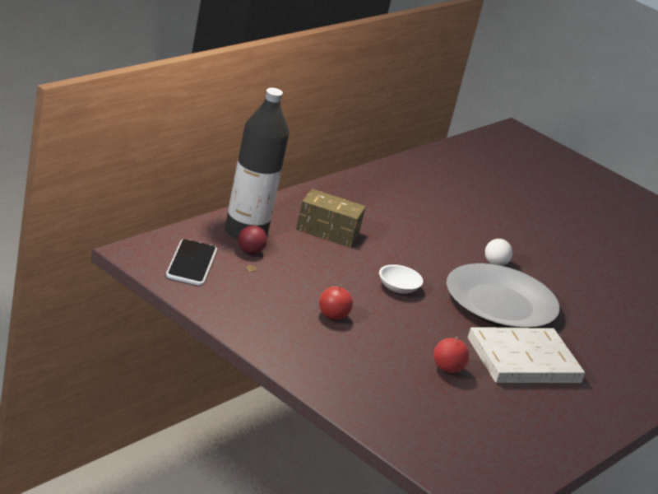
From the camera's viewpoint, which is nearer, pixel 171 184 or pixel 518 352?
pixel 518 352

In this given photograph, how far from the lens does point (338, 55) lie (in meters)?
3.373

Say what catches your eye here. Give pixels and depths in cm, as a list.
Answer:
- box (525, 355): 270.5 cm
- phone (192, 262): 278.1 cm

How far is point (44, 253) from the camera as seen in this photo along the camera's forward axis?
294.4 cm

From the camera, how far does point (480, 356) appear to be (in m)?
2.709

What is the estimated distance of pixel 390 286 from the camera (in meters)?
2.833

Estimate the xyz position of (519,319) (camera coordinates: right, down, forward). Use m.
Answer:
(0.373, 0.141, 2.857)

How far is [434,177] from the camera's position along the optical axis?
10.969 feet

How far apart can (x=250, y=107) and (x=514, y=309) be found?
30.28 inches

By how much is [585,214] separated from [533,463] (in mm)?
1011

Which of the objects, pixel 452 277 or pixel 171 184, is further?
pixel 171 184

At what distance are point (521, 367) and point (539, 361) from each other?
51 millimetres

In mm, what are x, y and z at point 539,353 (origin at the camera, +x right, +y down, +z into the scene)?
(394, 199, 2721)

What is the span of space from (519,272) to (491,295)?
0.352 feet

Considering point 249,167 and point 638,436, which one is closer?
point 638,436

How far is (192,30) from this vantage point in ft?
19.183

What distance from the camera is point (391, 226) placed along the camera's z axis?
121.78 inches

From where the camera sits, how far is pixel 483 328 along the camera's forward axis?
2758 mm
